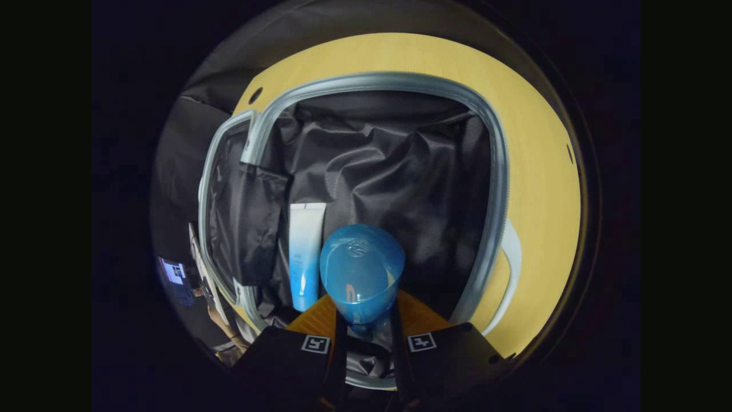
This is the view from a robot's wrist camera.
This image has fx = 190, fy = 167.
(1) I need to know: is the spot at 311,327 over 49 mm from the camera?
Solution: Yep.
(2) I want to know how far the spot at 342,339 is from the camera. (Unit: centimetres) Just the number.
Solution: 8
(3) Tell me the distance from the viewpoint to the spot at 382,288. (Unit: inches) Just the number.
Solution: 3
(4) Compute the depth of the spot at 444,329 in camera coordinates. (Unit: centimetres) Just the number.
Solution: 7
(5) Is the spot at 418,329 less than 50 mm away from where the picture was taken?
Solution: Nope.
